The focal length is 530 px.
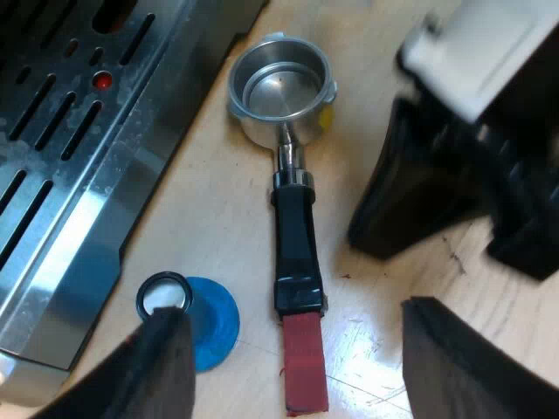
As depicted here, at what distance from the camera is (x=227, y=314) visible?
0.915 feet

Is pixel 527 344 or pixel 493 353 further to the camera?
pixel 527 344

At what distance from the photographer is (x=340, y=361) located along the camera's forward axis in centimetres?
28.2

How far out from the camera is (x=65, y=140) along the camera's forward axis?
0.27 metres

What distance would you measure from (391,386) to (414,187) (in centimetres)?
12.2

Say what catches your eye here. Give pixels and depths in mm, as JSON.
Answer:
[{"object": "machine", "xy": [79, 166], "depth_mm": 266}, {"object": "table", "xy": [210, 218], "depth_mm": 314}]

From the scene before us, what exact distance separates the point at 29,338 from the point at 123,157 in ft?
0.32

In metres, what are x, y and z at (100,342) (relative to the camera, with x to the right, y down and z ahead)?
(-0.101, 0.065, 0.290)

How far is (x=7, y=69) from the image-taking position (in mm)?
288

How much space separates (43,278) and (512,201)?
0.20 m

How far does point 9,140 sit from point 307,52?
16.8 centimetres

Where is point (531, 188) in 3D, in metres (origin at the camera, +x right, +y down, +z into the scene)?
(0.073, -0.010, 0.159)

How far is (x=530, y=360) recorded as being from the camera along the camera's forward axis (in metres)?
0.28

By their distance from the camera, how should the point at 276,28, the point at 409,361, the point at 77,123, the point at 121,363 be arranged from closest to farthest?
the point at 121,363 → the point at 409,361 → the point at 77,123 → the point at 276,28

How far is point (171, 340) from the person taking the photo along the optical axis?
99 mm

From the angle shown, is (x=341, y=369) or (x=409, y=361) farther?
(x=341, y=369)

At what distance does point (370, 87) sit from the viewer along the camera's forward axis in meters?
0.34

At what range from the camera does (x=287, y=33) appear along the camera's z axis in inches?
14.18
